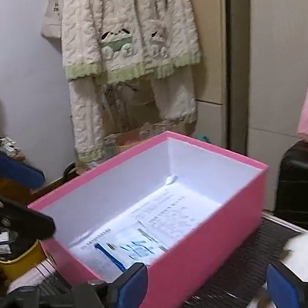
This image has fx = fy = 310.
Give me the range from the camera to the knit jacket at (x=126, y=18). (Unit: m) ~1.057 m
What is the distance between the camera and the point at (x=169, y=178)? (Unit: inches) ~23.6 in
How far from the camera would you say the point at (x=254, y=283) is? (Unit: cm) ~38.0 cm
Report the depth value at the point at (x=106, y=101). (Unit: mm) ~1716 mm
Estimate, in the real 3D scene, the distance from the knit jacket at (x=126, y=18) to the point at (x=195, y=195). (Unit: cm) ~76.9 cm
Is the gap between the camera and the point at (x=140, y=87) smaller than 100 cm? no
